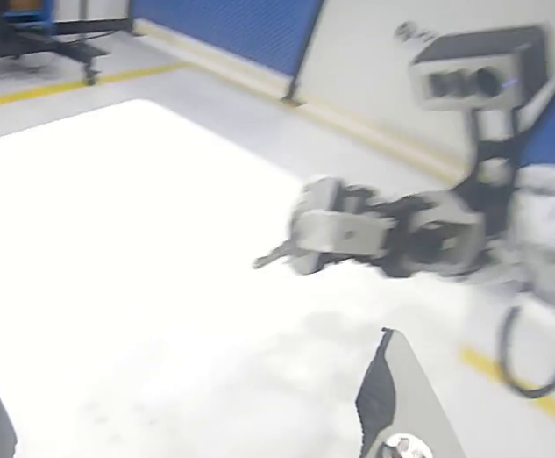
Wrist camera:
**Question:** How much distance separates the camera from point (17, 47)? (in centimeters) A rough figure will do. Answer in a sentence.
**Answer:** Relative to the camera, point (17, 47) sits at a depth of 224 cm.

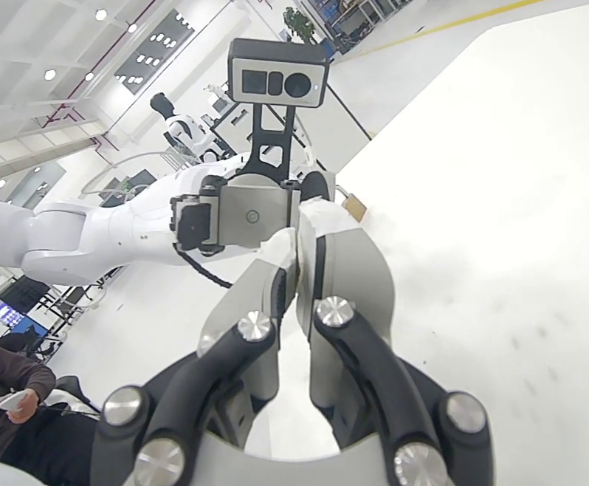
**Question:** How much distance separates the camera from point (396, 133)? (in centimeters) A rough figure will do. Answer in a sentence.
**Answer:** Relative to the camera, point (396, 133) sits at a depth of 60 cm.

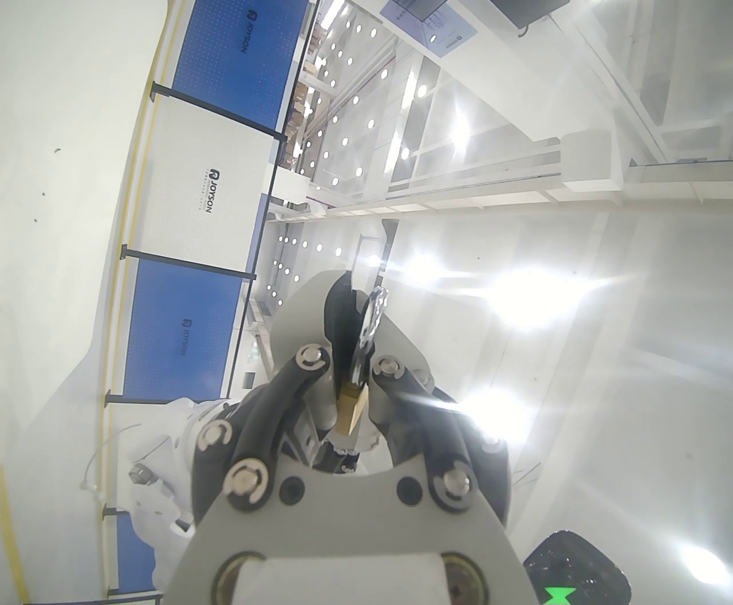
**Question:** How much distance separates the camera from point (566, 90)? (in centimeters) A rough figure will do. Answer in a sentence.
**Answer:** Relative to the camera, point (566, 90) sits at a depth of 297 cm.

